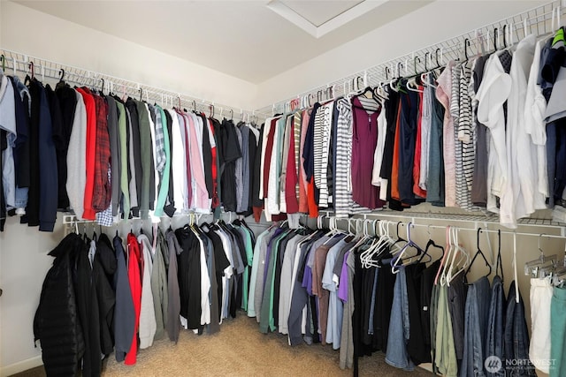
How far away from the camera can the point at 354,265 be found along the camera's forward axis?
76.6 inches

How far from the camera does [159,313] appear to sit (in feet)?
7.20

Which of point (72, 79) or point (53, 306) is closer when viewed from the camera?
point (53, 306)

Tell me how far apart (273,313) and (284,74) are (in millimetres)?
2525

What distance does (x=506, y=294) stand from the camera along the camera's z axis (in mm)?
1698

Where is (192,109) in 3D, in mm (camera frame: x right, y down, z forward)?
(-935, -821, 2918)

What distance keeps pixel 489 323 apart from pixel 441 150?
35.3 inches

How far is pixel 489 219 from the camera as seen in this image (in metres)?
1.65

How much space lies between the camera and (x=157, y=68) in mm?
2715

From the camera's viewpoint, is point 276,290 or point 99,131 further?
point 276,290

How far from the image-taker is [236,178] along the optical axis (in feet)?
8.49

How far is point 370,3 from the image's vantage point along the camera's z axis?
2.10 meters

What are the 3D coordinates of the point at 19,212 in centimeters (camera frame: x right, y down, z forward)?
(-144, 13, 154)

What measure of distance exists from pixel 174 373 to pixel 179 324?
41cm

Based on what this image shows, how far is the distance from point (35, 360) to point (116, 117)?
1.88 m

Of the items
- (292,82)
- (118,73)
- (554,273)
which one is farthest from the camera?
(292,82)

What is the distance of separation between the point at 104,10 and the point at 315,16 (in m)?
1.60

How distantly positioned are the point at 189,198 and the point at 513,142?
2.03m

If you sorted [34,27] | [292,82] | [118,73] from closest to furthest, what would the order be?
[34,27], [118,73], [292,82]

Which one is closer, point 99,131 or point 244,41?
point 99,131

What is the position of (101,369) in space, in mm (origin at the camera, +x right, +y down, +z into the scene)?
(-1226, 1223, 1907)

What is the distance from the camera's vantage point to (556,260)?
146 centimetres

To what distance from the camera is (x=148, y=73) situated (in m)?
2.65
